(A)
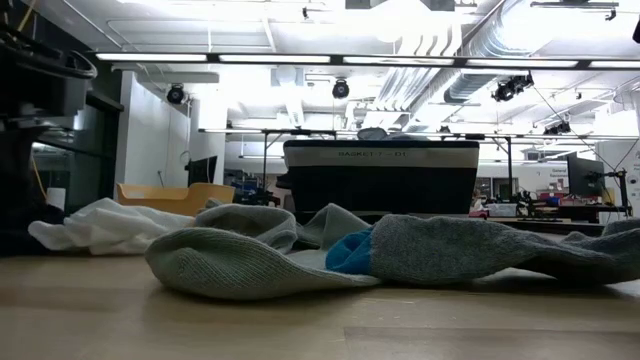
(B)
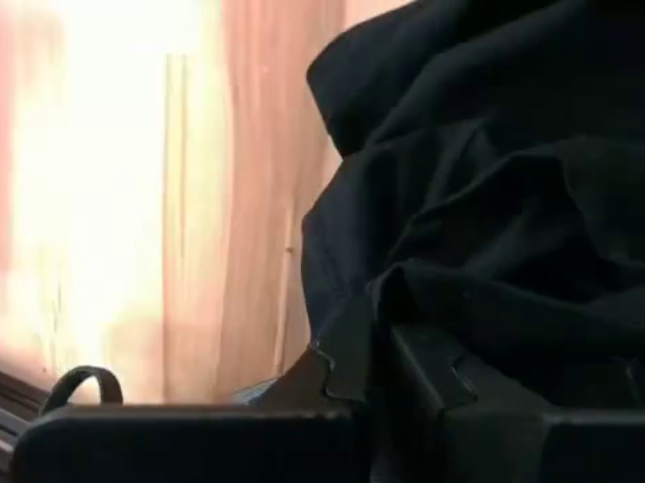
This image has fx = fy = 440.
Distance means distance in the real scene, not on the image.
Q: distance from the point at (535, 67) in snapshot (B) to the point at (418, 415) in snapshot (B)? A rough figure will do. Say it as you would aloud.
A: one hundred one millimetres
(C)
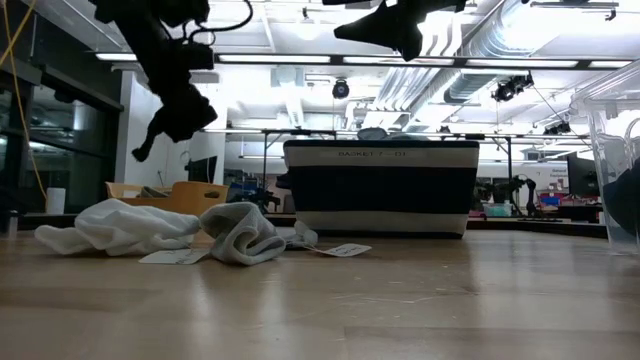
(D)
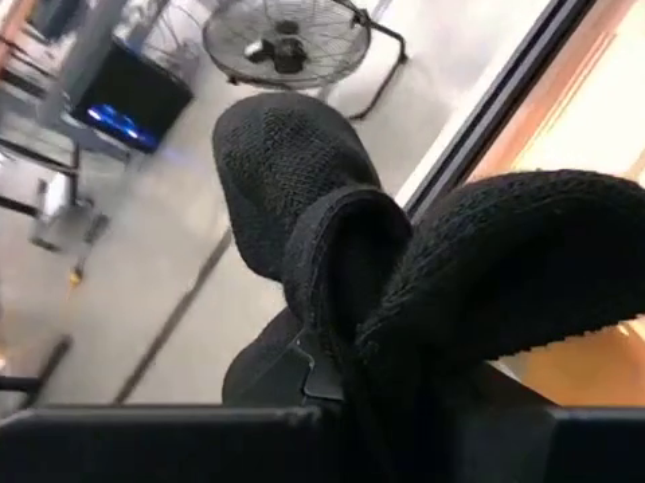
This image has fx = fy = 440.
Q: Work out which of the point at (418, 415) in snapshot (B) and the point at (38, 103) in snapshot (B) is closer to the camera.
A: the point at (418, 415) in snapshot (B)
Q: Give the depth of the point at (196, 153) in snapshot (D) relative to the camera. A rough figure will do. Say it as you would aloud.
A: two thousand three hundred forty-nine millimetres
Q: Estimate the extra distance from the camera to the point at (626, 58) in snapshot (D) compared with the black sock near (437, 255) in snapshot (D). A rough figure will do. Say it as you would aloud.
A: two hundred nine millimetres
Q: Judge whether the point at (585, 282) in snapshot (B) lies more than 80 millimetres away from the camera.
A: yes
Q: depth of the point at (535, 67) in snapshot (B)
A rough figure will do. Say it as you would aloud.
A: one hundred nineteen millimetres
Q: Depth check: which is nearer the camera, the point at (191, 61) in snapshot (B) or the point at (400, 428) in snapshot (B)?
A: the point at (400, 428) in snapshot (B)
